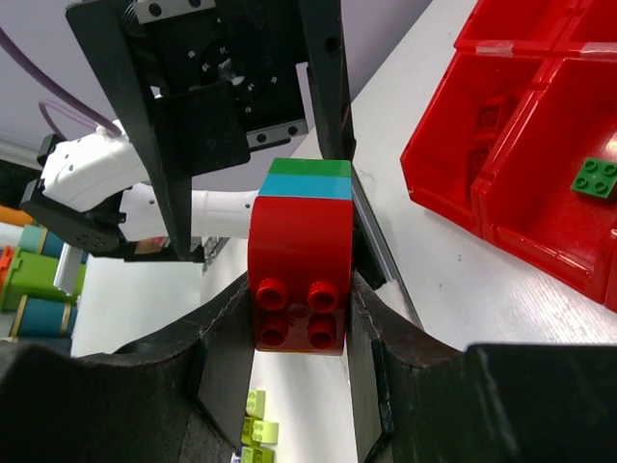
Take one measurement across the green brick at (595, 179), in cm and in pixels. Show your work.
Actual span ≈ 3.2 cm
Edges: (590, 194), (602, 160)
Apparent span = √((602 − 590)² + (194 − 160)²) = 36 px
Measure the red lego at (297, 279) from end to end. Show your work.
Actual span ≈ 5.6 cm
Edges: (294, 351), (302, 197)
Apparent span = √((302 − 294)² + (351 − 197)²) = 154 px
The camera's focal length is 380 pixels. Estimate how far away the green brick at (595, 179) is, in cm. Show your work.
Depth = focal length × actual span / apparent span = 380 × 3.2 / 36 = 33.8 cm
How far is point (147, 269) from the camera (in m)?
2.515
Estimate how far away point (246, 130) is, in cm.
23.1
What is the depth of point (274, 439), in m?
0.641
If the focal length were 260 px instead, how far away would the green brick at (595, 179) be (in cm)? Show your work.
Depth = focal length × actual span / apparent span = 260 × 3.2 / 36 = 23.1 cm
